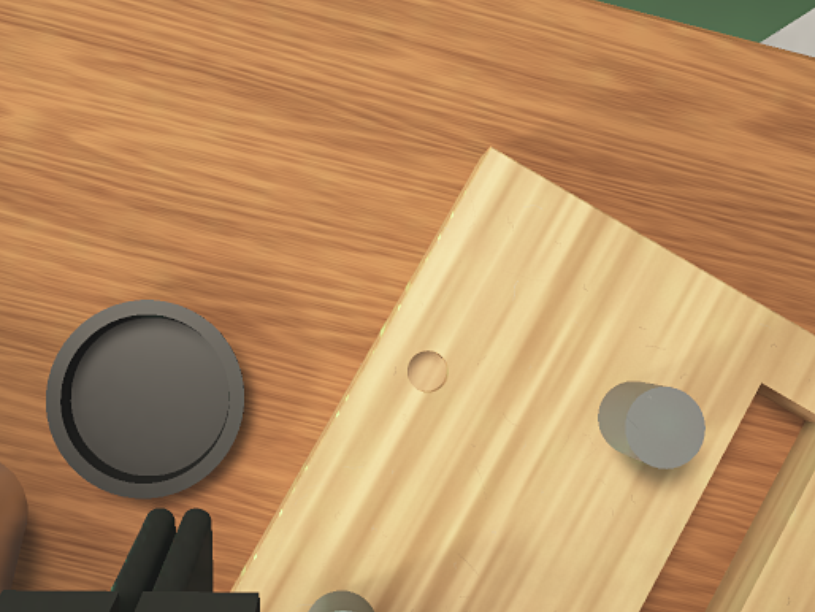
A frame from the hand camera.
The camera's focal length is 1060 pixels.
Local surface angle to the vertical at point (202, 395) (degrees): 90
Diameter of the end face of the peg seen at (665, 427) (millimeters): 21
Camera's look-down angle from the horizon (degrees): 85
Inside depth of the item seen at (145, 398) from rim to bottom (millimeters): 9
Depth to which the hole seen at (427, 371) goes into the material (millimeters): 5
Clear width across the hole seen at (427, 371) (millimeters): 12
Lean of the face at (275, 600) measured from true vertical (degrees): 90
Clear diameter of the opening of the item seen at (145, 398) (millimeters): 48
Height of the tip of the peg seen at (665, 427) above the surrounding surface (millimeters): 27
